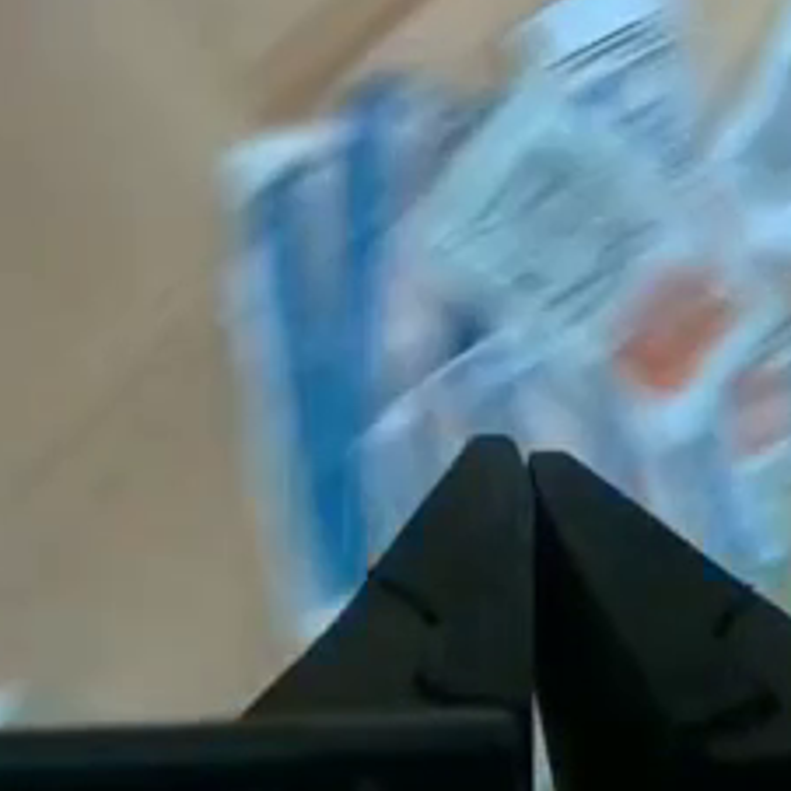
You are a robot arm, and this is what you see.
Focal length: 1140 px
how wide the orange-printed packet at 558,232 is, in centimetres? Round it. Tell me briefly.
Around 3 cm across.
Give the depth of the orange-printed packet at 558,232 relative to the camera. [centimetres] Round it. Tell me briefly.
I'd estimate 18 cm.
